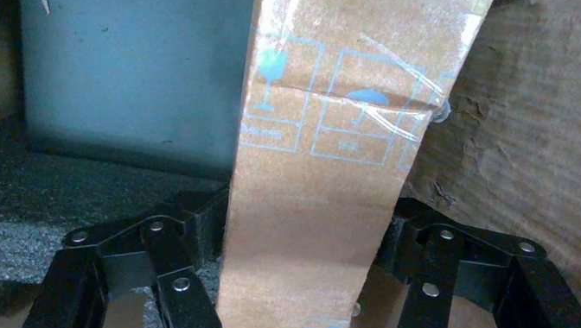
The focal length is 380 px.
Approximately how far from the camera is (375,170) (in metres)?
0.119

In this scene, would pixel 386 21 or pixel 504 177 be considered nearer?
pixel 386 21

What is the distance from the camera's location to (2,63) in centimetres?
27.4

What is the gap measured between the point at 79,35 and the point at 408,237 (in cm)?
24.9

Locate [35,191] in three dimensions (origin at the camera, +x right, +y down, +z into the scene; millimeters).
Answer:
(-154, 16, 218)

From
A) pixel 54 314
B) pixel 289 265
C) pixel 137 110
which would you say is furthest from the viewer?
pixel 137 110

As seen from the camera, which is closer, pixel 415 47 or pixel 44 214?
pixel 415 47

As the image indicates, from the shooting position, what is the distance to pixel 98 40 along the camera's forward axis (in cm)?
25.3

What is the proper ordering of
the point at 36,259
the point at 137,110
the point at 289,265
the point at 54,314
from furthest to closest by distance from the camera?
the point at 137,110 > the point at 36,259 > the point at 289,265 > the point at 54,314

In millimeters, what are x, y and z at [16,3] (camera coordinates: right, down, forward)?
(-190, -112, 249)

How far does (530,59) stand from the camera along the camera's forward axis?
0.143 m

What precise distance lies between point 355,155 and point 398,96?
21mm

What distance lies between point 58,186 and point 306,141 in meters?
0.190

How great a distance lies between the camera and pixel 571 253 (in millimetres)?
128

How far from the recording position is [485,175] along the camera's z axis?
0.531ft

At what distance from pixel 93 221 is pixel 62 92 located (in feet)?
0.384

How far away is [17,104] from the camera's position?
0.301m

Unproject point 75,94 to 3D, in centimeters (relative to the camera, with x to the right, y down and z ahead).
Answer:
(-15.6, -5.0, 26.3)

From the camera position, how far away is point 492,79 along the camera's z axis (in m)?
0.159

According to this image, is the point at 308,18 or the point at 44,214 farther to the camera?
the point at 44,214

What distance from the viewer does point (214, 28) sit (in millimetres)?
260

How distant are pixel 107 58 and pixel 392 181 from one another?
22.5cm

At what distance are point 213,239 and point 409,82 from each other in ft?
0.267
